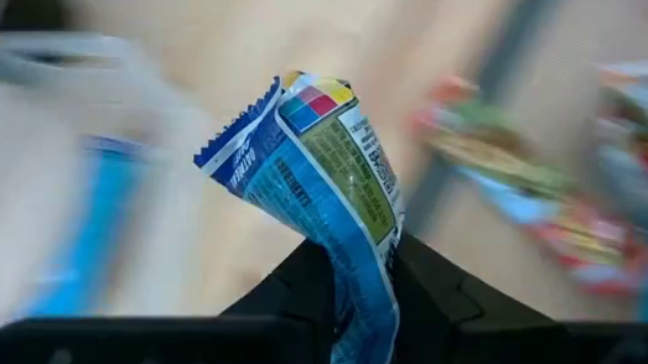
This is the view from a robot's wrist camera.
Prompt: What distance is the spot at (x=114, y=104) from the camera at?
(a) 0.29 metres
(b) 0.41 metres
Response: a

Prompt: The wrapper at (x=361, y=258) and the spot at (x=243, y=178): distance? No need to be exact.
Response: 0.03 metres

Prompt: Give me the range from the camera to the wrapper at (x=361, y=258).
(a) 0.06 metres
(b) 0.20 metres
(c) 0.09 metres
(d) 0.13 metres
Response: c

Prompt: Which object lies further away from the lens, the spot at (x=445, y=169) or the spot at (x=405, y=354)?
(a) the spot at (x=445, y=169)
(b) the spot at (x=405, y=354)
Response: a

Prompt: What's the camera depth reading for the spot at (x=221, y=52)?
(a) 0.16 metres
(b) 0.10 metres
(c) 0.28 metres
Response: c

Prompt: Let me check the distance from the spot at (x=114, y=104) to the spot at (x=445, y=169).
(a) 0.56 metres
(b) 0.15 metres
(c) 0.36 metres
(d) 0.23 metres
Response: d

Prompt: Would you say the spot at (x=243, y=178) or the spot at (x=377, y=47) is farther from the camera?
(a) the spot at (x=243, y=178)
(b) the spot at (x=377, y=47)
Response: b

